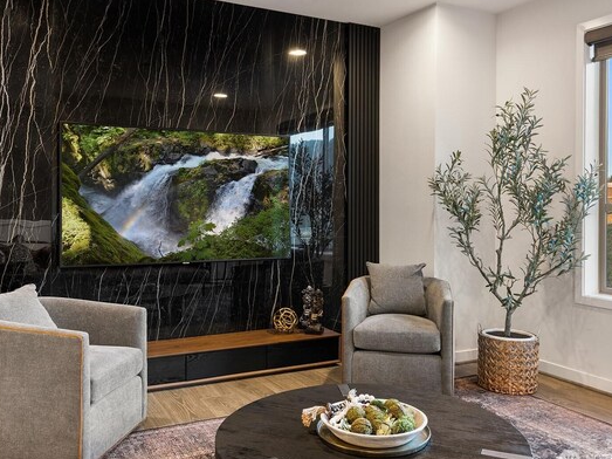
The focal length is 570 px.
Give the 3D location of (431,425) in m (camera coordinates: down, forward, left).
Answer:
(0.75, 2.21, -0.48)

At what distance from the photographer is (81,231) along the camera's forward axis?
3.84 meters

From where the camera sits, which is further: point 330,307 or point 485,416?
point 330,307

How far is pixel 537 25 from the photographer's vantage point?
428 cm

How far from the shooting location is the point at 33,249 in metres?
3.75

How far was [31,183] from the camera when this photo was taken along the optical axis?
374 centimetres

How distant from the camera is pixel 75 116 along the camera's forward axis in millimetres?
3869

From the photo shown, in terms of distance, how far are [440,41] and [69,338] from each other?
11.0 feet

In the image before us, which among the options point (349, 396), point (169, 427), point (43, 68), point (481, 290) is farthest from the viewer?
point (481, 290)

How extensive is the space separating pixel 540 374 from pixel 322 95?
9.04 ft

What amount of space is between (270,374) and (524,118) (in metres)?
2.50

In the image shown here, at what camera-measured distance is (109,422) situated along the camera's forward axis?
2.71m

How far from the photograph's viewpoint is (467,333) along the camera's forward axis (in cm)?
454

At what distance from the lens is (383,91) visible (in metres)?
4.87

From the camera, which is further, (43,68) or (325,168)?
(325,168)

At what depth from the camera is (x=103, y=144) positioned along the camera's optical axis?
3.89m

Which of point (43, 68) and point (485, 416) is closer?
point (485, 416)

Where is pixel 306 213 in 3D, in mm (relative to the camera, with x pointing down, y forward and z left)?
(-131, 4767, 1)

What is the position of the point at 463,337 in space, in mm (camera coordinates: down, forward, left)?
(848, 4524, -1237)

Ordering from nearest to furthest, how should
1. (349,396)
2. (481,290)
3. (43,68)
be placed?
(349,396), (43,68), (481,290)

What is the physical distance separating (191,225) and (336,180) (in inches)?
52.7

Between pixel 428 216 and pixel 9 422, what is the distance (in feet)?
10.1

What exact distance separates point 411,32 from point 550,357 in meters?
2.69
